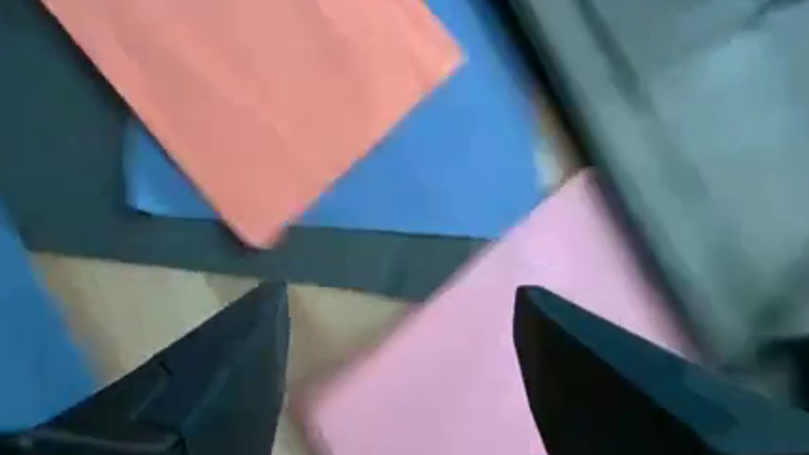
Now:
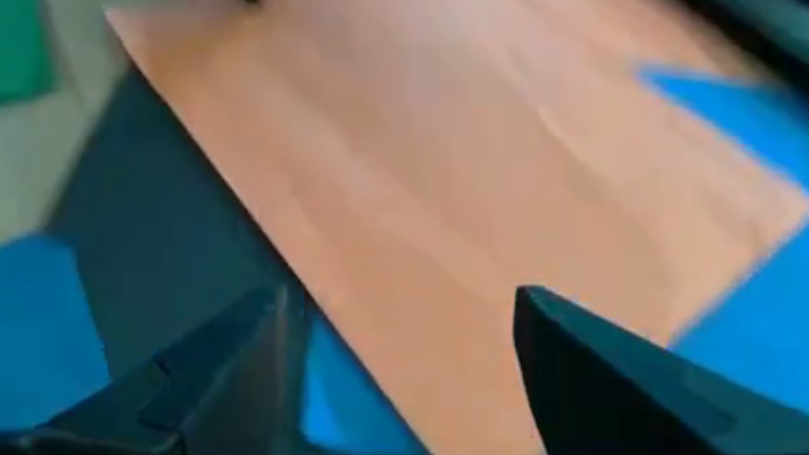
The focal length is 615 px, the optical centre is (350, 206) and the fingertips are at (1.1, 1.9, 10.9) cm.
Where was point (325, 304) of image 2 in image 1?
[141, 114]
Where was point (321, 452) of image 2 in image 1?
[146, 214]
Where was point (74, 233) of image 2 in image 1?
out of view
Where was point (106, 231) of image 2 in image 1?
out of view
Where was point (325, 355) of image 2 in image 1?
[144, 152]
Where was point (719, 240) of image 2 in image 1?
[404, 84]
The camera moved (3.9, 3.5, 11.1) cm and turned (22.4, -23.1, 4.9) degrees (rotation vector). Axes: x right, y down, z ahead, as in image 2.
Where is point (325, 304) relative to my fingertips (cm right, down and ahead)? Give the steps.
Same point in image 1: (141, 114)
Lens distortion: small
Corrected for the turn = (141, 114) rotated by (-22.4, 23.1, -4.9) degrees = (401, 367)
Disparity in x = 401 − 325 = 76 px
Pixels from centre = 401 − 350 = 51 px
Depth = (focal length × move right − pixels from centre × move ahead) / disparity = (615 × 3.9 − 51 × 11.1) / 76 = (2398.5 − 566.1) / 76 = 1832.4 / 76 = 24.1 cm
Right of the camera = (x − centre x) × depth / focal length = (325 − 350) × 24.1 / 615 = -1.0 cm
Down from the camera = (y − centre y) × depth / focal length = (304 − 206) × 24.1 / 615 = 3.8 cm
From the fingertips = (right, down, depth) − fingertips = (-1.0, 3.8, 24.1) − (1.1, 1.9, 10.9) = (-2.1, 1.9, 13.2) cm
If I closed now, would that point be between the fingertips? no
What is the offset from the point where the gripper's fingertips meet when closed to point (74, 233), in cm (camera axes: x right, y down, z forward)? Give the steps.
Same point in image 1: out of view, so can't triangulate
Depth ≈ 24.9 cm
Right of the camera = (x − centre x) × depth / focal length = (74 − 350) × 24.9 / 615 = -11.2 cm
Down from the camera = (y − centre y) × depth / focal length = (233 − 206) × 24.9 / 615 = 1.1 cm
From the fingertips = (right, down, depth) − fingertips = (-11.2, 1.1, 24.9) − (1.1, 1.9, 10.9) = (-12.3, -0.8, 14.0) cm
If I closed now, would that point be between the fingertips? no
